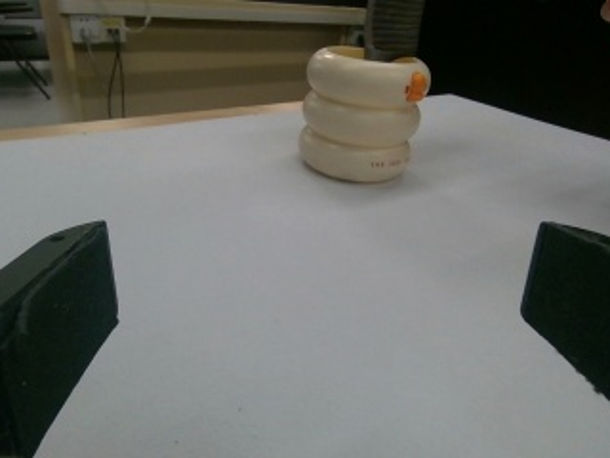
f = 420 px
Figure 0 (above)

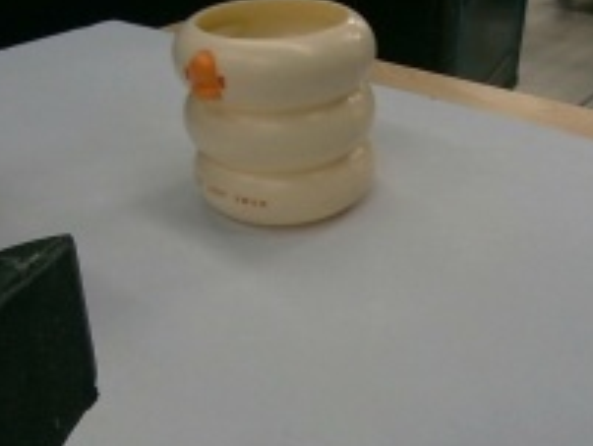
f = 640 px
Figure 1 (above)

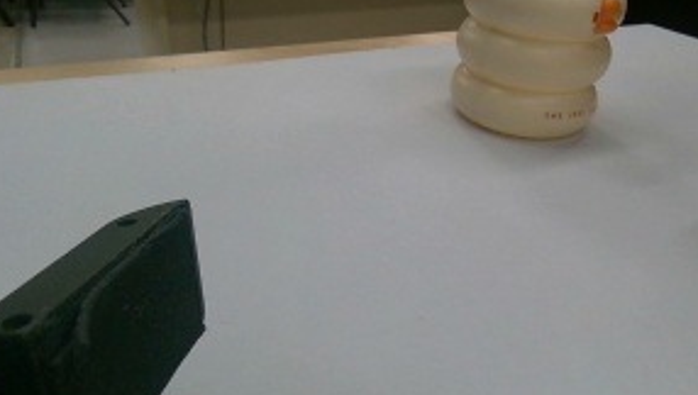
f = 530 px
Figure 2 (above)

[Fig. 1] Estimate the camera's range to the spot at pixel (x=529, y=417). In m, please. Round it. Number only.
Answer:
0.23
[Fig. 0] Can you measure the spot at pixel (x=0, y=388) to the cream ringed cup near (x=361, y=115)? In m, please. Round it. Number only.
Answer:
0.31
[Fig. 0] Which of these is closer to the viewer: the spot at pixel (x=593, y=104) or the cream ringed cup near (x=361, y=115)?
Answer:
cream ringed cup near (x=361, y=115)
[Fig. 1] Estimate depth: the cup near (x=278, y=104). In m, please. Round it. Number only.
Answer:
0.31
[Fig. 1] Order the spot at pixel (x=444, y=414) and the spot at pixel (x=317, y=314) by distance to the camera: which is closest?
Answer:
spot at pixel (x=444, y=414)
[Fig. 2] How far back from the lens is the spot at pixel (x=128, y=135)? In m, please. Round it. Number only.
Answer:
0.33
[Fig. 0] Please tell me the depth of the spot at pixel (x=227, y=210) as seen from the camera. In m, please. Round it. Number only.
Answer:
0.30
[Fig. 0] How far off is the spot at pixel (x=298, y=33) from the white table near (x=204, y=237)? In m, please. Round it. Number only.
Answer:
1.64
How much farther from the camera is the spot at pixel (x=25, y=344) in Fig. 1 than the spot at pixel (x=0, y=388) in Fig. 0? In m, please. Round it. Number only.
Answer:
0.02
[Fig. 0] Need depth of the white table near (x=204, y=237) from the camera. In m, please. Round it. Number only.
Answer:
0.26
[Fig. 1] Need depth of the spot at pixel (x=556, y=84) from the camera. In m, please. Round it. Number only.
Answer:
2.40
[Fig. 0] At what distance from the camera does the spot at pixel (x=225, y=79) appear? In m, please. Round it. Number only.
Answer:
1.63
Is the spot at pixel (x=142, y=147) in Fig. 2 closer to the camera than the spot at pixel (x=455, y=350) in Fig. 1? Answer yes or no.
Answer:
No.
